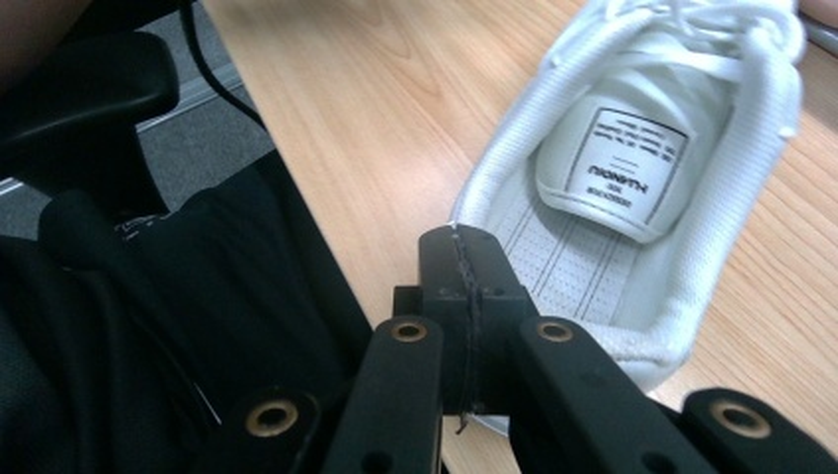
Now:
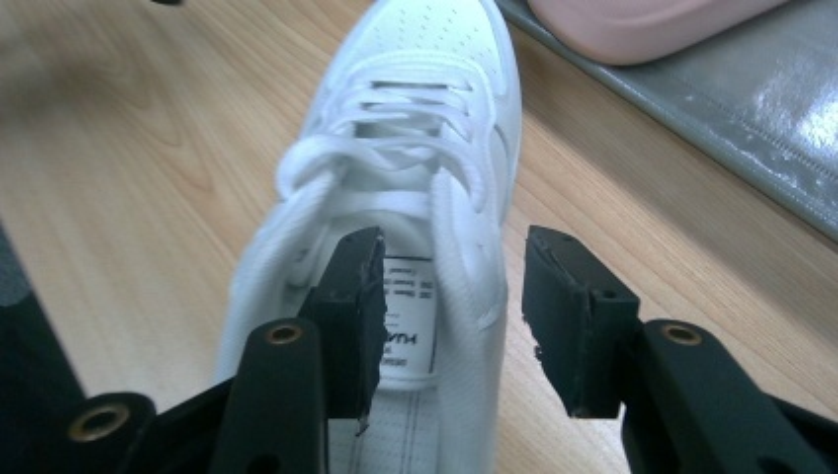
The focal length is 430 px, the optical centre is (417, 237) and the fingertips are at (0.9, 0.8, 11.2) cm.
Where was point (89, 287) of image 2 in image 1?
[328, 157]
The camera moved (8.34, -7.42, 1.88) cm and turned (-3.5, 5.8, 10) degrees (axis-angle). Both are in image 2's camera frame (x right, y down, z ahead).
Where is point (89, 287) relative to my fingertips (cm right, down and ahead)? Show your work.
Same point in image 1: (328, 157)
Lens distortion: small
Corrected for the turn = (328, 157) rotated by (3.5, -5.8, -10) degrees = (265, 148)
Disparity in x = 265 − 89 = 176 px
Pixels from centre = 265 − 417 = -152 px
Depth = (focal length × move right − pixels from centre × move ahead) / disparity = (430 × 8.34 − (-152) × 1.88) / 176 = (3586.2 − (-285.76)) / 176 = 3871.96 / 176 = 22.0 cm
Right of the camera = (x − centre x) × depth / focal length = (89 − 417) × 22.0 / 430 = -16.8 cm
Down from the camera = (y − centre y) × depth / focal length = (287 − 237) × 22.0 / 430 = 2.6 cm
From the fingertips = (right, down, depth) − fingertips = (-16.8, 2.6, 22.0) − (0.9, 0.8, 11.2) = (-17.7, 1.8, 10.8) cm
If I closed now, would that point be between the fingertips? no
